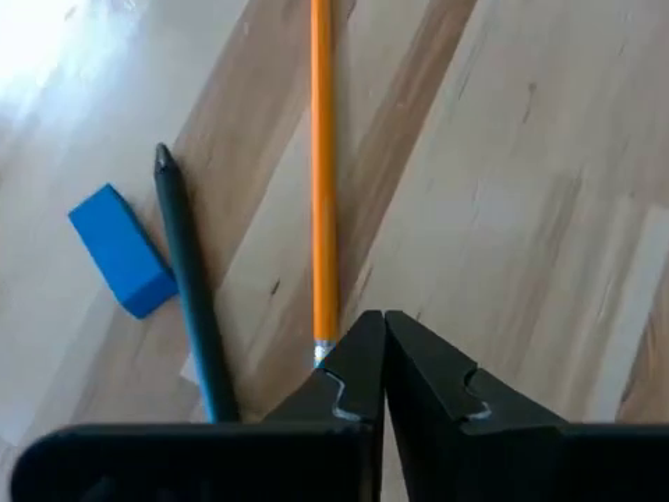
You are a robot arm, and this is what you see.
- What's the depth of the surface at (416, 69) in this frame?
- About 0.169 meters
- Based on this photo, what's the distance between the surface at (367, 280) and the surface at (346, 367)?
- About 0.083 meters
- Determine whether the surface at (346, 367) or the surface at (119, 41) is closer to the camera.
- The surface at (346, 367)
